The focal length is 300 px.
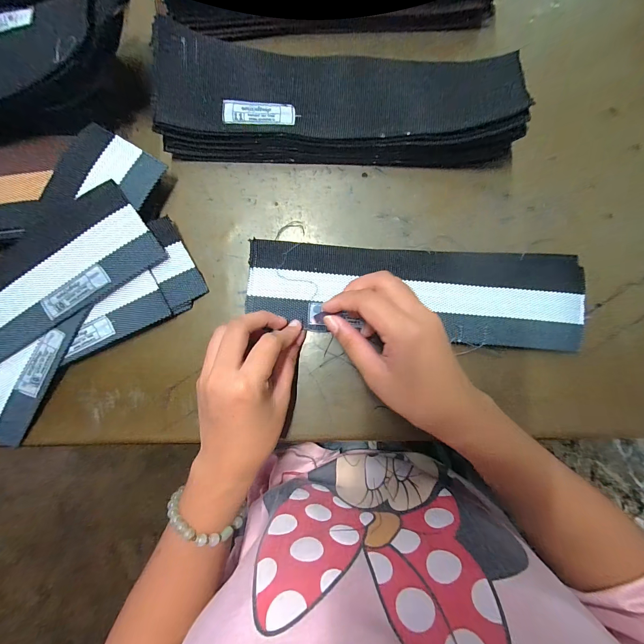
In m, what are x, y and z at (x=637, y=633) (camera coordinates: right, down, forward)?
(0.200, 0.198, 0.187)

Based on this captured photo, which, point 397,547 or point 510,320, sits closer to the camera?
point 397,547

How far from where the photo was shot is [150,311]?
0.874ft

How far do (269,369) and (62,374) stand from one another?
20.5 centimetres

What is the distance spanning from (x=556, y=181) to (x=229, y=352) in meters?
0.325

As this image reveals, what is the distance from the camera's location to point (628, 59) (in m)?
0.279

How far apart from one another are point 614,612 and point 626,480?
0.292 m

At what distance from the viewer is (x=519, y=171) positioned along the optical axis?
0.275 meters

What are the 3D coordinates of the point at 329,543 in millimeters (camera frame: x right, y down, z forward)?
(5, 158, 213)

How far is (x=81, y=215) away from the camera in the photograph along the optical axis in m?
0.259

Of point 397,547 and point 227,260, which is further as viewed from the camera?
point 227,260

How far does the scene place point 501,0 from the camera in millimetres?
285

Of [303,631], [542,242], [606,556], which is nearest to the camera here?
[303,631]

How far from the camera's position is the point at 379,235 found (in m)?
0.278

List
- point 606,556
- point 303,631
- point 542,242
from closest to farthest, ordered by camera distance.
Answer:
point 303,631 → point 606,556 → point 542,242

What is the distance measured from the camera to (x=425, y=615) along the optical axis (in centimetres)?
17.2

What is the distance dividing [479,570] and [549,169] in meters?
0.328

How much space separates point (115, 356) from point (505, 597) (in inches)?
13.26

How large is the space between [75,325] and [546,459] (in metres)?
0.395

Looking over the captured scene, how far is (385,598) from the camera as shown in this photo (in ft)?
0.597

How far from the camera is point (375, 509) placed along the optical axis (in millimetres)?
261

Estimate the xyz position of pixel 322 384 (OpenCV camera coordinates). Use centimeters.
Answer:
(0.1, 5.6, 27.0)

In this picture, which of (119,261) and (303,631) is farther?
(119,261)
